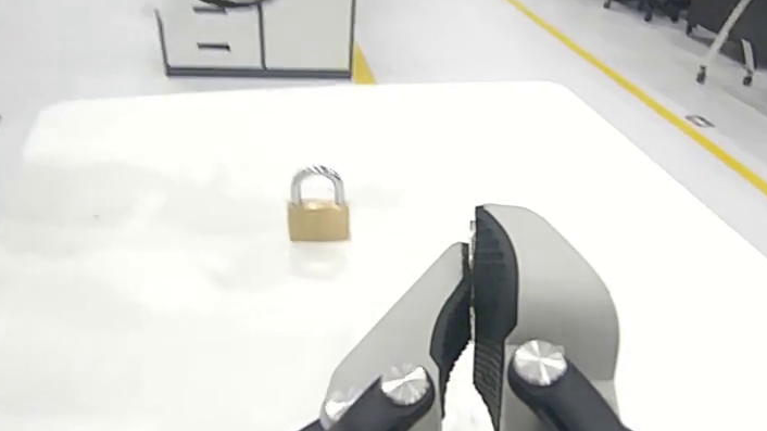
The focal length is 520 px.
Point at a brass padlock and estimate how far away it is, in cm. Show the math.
Location: (312, 220)
Edge pixels: (288, 204), (347, 204)
Span in the image = 347 - 288 = 59 px
Physical span ≈ 4.3 cm
Depth = focal length · physical span / span in the image = 520 · 4.3 / 59 = 37.9 cm
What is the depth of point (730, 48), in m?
3.633
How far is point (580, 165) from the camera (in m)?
0.538
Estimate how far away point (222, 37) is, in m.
1.985
